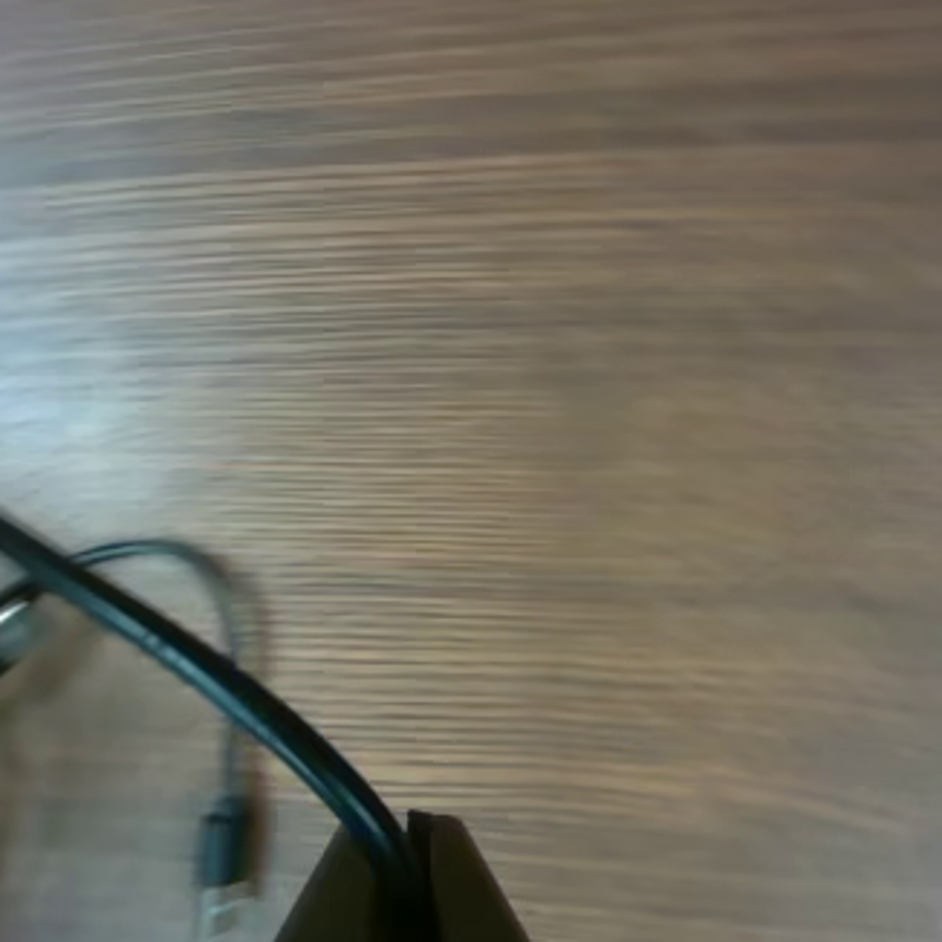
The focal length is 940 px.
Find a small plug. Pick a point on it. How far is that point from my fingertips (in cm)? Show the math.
Where the fingertips would meet: at (404, 862), depth ≈ 9.5 cm
Small plug: at (226, 827), depth ≈ 23.2 cm
Ahead = object depth - fingertip depth = 23.2 - 9.5 = 13.7 cm
Right of the fingertips ≈ -4.4 cm
Down from the fingertips ≈ 4.2 cm
Total distance = √(ahead² + right² + down²) = √(13.7² + (-4.4)² + 4.2²) = 15.0 cm
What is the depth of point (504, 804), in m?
0.220
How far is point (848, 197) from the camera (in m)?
0.197
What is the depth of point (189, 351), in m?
0.227
